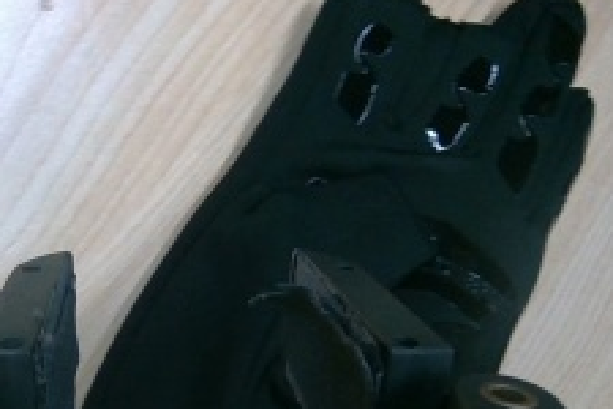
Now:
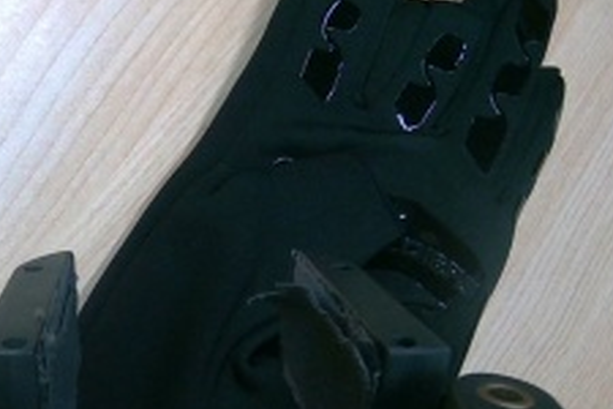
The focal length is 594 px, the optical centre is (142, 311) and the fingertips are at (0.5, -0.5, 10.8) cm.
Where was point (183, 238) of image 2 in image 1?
[221, 258]
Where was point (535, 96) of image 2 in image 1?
[565, 118]
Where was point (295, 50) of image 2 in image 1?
[329, 72]
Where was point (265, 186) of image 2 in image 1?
[301, 207]
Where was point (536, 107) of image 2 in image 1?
[566, 128]
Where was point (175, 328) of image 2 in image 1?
[213, 346]
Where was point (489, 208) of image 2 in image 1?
[519, 228]
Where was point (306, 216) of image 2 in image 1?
[341, 237]
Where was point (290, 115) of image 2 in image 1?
[324, 137]
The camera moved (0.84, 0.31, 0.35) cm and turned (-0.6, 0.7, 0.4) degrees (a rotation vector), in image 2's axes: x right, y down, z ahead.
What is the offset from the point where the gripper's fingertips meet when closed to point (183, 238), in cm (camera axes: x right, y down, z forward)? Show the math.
Same point in image 1: (221, 258)
Lens distortion: small
Corrected for the turn = (221, 258) rotated by (0.6, -0.7, -0.4) degrees = (213, 251)
Parallax in x = 213 - 183 = 30 px
Pixels from centre = 213 - 142 = 71 px
Depth = (focal length × move right - pixels from centre × move ahead) / parallax = (594 × 0.84 - 71 × 0.35) / 30 = (498.96 - 24.85) / 30 = 474.11 / 30 = 15.8 cm
Right of the camera = (x - centre x) × depth / focal length = (183 - 142) × 15.8 / 594 = 1.1 cm
Down from the camera = (y - centre y) × depth / focal length = (238 - 311) × 15.8 / 594 = -1.9 cm
From the fingertips = (right, down, depth) - fingertips = (1.1, -1.9, 15.8) - (0.5, -0.5, 10.8) = (0.6, -1.4, 5.0) cm
Is that point where the fingertips would close? no
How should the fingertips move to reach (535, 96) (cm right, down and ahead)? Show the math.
Same point in image 1: (565, 118)
Lens distortion: small
Corrected for the turn = (565, 118) rotated by (0.6, -0.7, -0.4) degrees = (554, 110)
Parallax in x = 554 - 535 = 19 px
Pixels from centre = 554 - 142 = 412 px
Depth = (focal length × move right - pixels from centre × move ahead) / parallax = (594 × 0.84 - 412 × 0.35) / 19 = (498.96 - 144.2) / 19 = 354.76 / 19 = 18.7 cm
Right of the camera = (x - centre x) × depth / focal length = (535 - 142) × 18.7 / 594 = 12.4 cm
Down from the camera = (y - centre y) × depth / focal length = (96 - 311) × 18.7 / 594 = -6.8 cm
From the fingertips = (right, down, depth) - fingertips = (12.4, -6.8, 18.7) - (0.5, -0.5, 10.8) = (11.9, -6.3, 7.9) cm
Is that point where the fingertips would close? no
